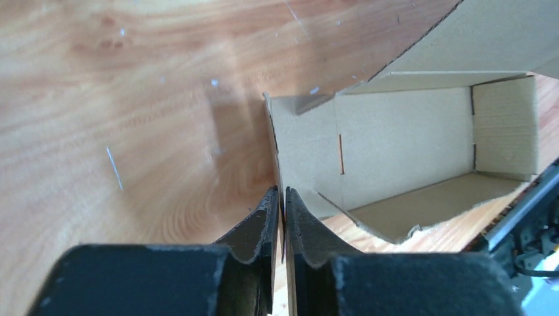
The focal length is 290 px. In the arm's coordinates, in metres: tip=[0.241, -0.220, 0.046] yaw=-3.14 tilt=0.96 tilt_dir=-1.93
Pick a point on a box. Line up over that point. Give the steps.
Box: at (401, 149)
Spot straight below the gripper: (255, 186)
Error right in the picture ≈ 0.131 m
Error up in the picture ≈ 0.027 m
Picture right, in the arm's axes = (cos(yaw), sin(yaw)) = (cos(-3.14), sin(-3.14)) = (-1.000, -0.002)
Picture up, in the arm's axes = (-sin(yaw), cos(yaw)) = (0.002, -1.000)
Move = error right × picture right + error up × picture up = 0.131 × (-1.000, -0.002) + 0.027 × (0.002, -1.000) = (-0.131, -0.027) m
New position = tip + move = (0.241, -0.220) + (-0.131, -0.027) = (0.110, -0.247) m
Distance to move = √((-0.131)² + (-0.027)²) = 0.134 m
Lined up before the move (within 0.02 m)? 0.134 ≥ 0.02, so no
